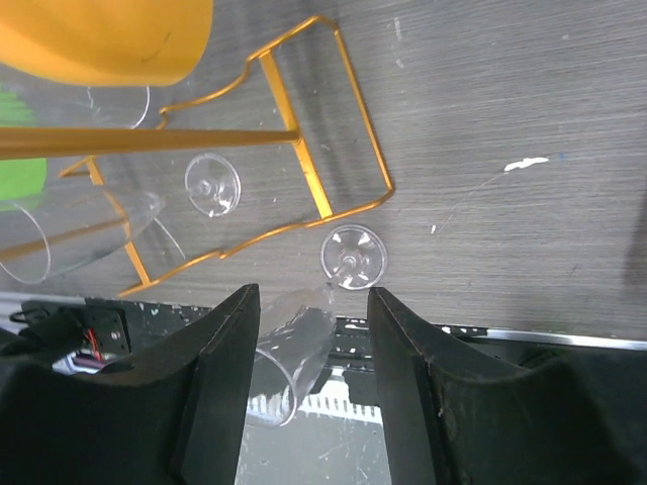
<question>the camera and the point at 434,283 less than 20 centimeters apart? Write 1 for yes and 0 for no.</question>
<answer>0</answer>
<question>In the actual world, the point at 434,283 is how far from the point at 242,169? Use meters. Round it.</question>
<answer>about 0.22 meters</answer>
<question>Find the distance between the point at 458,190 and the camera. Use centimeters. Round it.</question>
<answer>about 34 centimeters</answer>
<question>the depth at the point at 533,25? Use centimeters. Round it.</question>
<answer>about 29 centimeters</answer>
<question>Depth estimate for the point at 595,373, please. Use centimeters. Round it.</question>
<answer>about 3 centimeters</answer>
